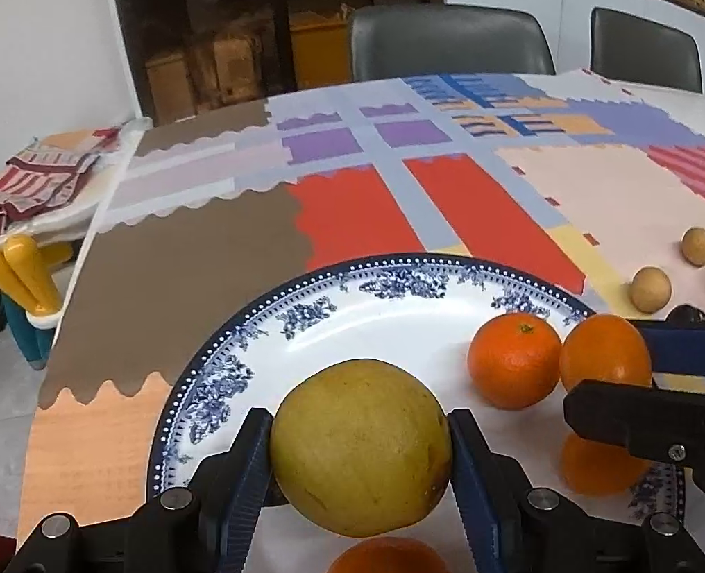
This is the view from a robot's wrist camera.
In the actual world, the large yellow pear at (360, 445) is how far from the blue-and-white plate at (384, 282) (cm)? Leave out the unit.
13.5
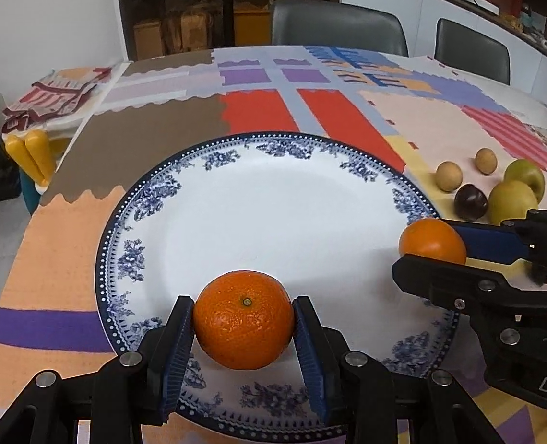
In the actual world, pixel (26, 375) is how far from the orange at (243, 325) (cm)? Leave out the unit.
13.0
